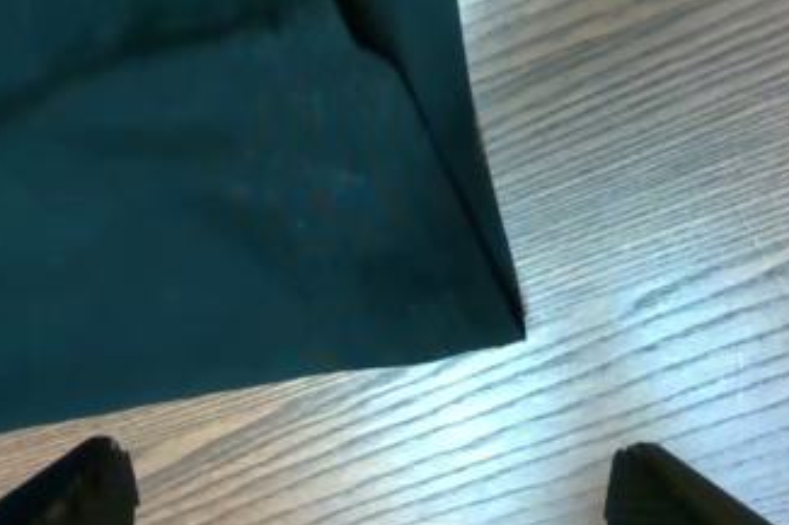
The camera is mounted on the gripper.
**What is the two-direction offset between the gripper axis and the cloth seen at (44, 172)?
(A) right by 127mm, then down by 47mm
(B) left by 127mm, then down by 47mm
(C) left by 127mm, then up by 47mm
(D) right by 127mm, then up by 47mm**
B

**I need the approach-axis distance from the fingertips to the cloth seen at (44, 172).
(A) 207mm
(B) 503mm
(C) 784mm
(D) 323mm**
A

